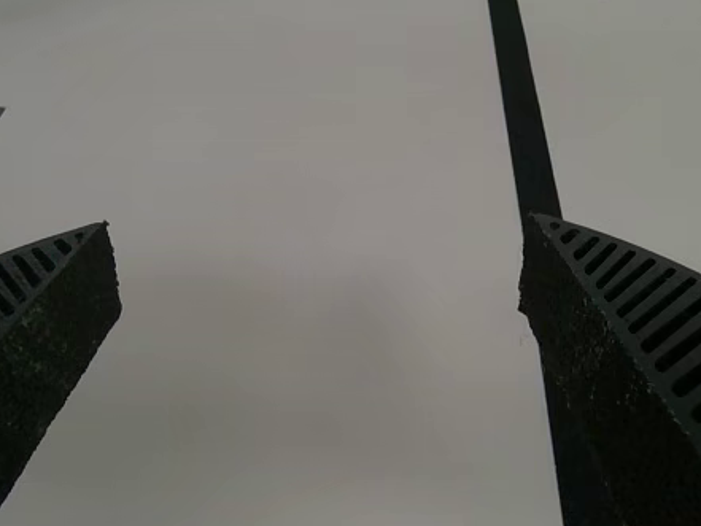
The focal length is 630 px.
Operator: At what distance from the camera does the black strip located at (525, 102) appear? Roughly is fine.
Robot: 0.43 meters
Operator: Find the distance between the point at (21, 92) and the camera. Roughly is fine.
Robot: 0.44 meters
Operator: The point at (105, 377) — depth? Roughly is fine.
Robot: 0.31 meters
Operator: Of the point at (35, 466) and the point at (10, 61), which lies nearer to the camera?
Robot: the point at (35, 466)
